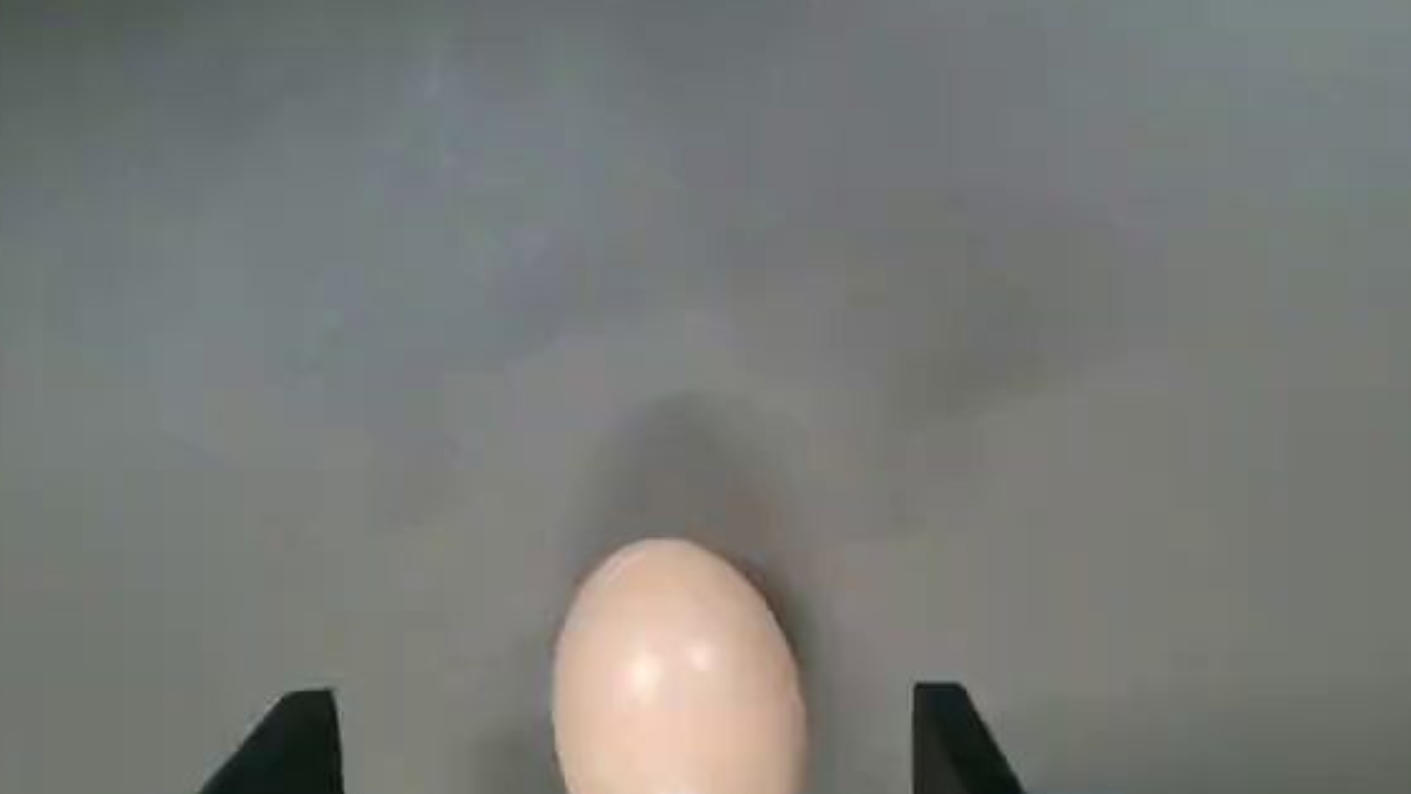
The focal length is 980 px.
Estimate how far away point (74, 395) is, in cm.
19.5
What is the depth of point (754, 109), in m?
0.193
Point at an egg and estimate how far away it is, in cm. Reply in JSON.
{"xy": [676, 689], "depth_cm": 14.5}
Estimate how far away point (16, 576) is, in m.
0.194
